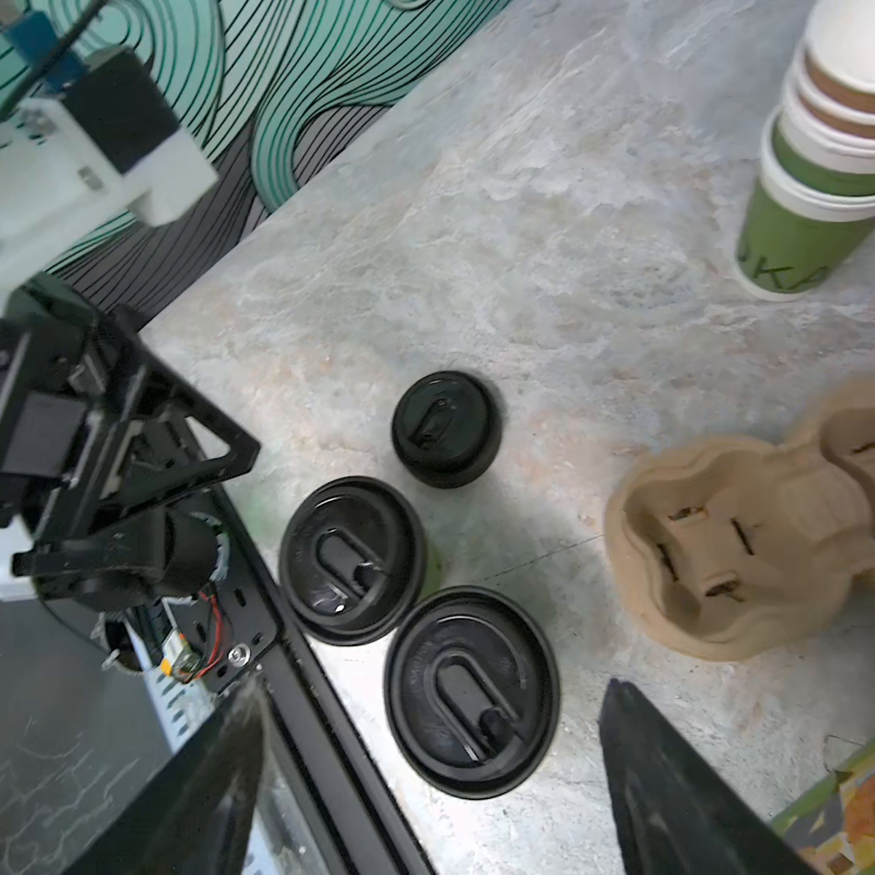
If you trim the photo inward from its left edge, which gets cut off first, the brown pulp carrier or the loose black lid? the loose black lid
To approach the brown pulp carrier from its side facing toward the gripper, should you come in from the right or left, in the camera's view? left
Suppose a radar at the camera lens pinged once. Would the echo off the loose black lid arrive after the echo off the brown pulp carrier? yes
